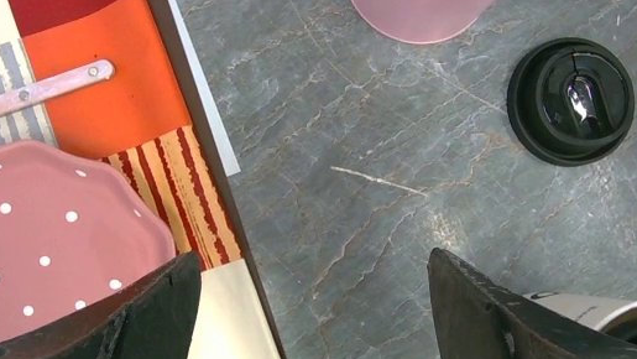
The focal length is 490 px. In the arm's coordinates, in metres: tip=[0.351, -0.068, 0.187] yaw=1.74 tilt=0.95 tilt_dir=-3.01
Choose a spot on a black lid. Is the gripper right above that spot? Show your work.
Black lid: at (572, 90)
Where the gripper would land: (306, 243)
Gap right in the image ≈ 0.177 m
Gap up in the image ≈ 0.100 m
Image right, in the arm's axes = (cos(yaw), sin(yaw)) = (cos(1.74), sin(1.74)) = (-0.168, 0.986)
Image up, in the arm's axes = (-sin(yaw), cos(yaw)) = (-0.986, -0.168)
Move = gap right * image right + gap up * image up = 0.177 * (-0.168, 0.986) + 0.100 * (-0.986, -0.168) = (-0.128, 0.158) m
Target = tip + move = (0.351, -0.068) + (-0.128, 0.158) = (0.223, 0.090) m
Length of the move = sqrt((-0.128)^2 + 0.158^2) = 0.203 m
Lined up (within 0.02 m)? 0.203 >= 0.02, so no
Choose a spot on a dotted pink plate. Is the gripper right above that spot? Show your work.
Dotted pink plate: at (32, 230)
Where the gripper would land: (306, 243)
Gap right in the image ≈ -0.173 m
Gap up in the image ≈ 0.010 m
Image right, in the arm's axes = (cos(yaw), sin(yaw)) = (cos(1.74), sin(1.74)) = (-0.168, 0.986)
Image up, in the arm's axes = (-sin(yaw), cos(yaw)) = (-0.986, -0.168)
Move = gap right * image right + gap up * image up = -0.173 * (-0.168, 0.986) + 0.010 * (-0.986, -0.168) = (0.019, -0.172) m
Target = tip + move = (0.351, -0.068) + (0.019, -0.172) = (0.370, -0.240) m
Length of the move = sqrt(0.019^2 + (-0.172)^2) = 0.173 m
Lined up (within 0.02 m)? 0.173 >= 0.02, so no
